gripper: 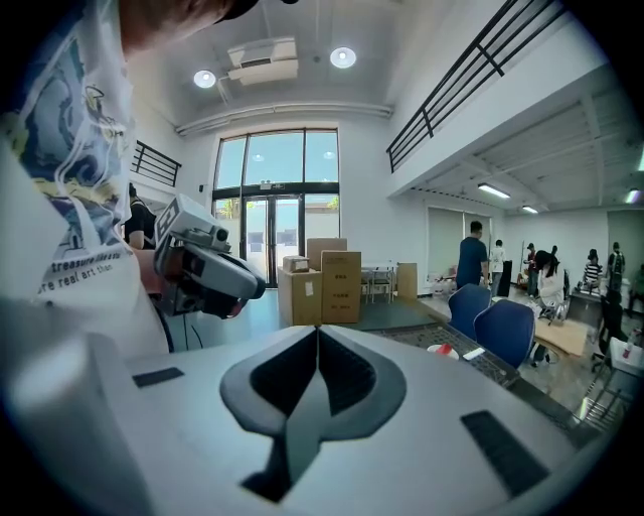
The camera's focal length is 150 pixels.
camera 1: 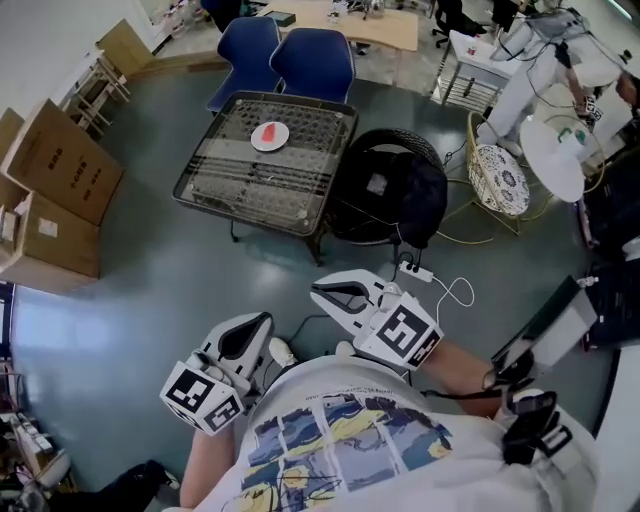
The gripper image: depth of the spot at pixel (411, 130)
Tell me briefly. Its depth is about 2.36 m.
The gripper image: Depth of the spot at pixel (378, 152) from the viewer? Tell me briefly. That's 3.62 m.
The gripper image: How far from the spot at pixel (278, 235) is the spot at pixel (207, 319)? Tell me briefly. 2.60 m
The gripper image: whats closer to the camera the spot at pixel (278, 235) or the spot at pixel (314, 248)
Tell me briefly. The spot at pixel (314, 248), I think.
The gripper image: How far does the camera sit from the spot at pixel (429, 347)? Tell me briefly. Depth: 0.63 m.
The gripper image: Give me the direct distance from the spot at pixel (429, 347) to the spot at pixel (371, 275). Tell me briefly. Roughly 2.63 m in a straight line.
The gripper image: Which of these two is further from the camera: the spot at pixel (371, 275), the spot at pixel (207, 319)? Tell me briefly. It's the spot at pixel (371, 275).
